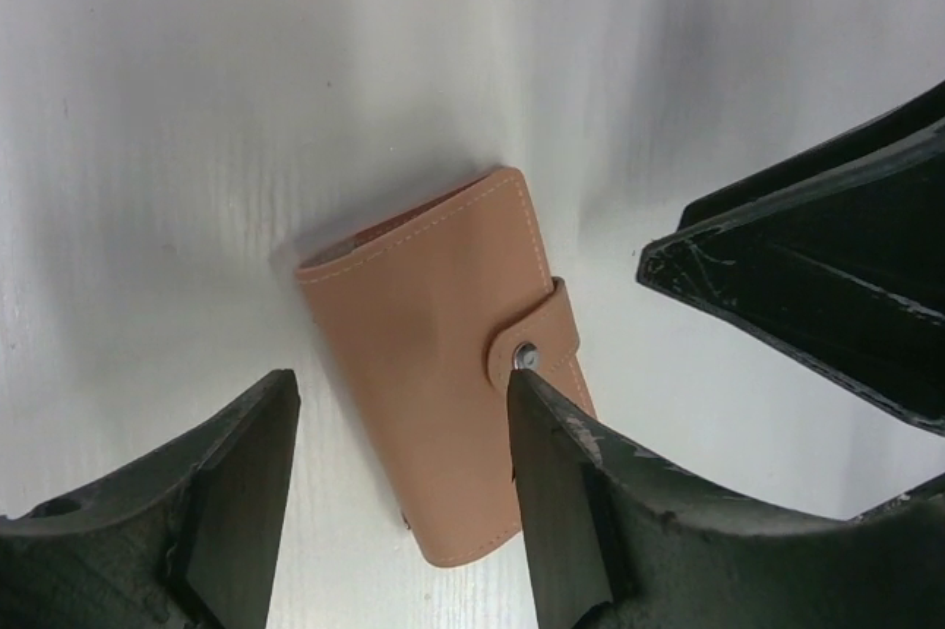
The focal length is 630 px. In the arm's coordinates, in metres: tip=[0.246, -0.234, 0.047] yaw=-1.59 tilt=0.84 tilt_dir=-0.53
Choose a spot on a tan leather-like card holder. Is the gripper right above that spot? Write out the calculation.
Tan leather-like card holder: pixel (439, 306)
Going straight down, the gripper lands at: (370, 366)
Error right in the picture ≈ 0.019 m
Error up in the picture ≈ 0.014 m
Picture right, in the arm's axes = (cos(yaw), sin(yaw)) = (cos(-1.59), sin(-1.59)) = (-0.019, -1.000)
Picture up, in the arm's axes = (-sin(yaw), cos(yaw)) = (1.000, -0.019)
Move = error right × picture right + error up × picture up = 0.019 × (-0.019, -1.000) + 0.014 × (1.000, -0.019) = (0.014, -0.019) m
Goal = tip + move = (0.246, -0.234) + (0.014, -0.019) = (0.260, -0.253) m
Distance to move = √(0.014² + (-0.019)²) = 0.024 m
Lined up (within 0.02 m)? 0.024 ≥ 0.02, so no
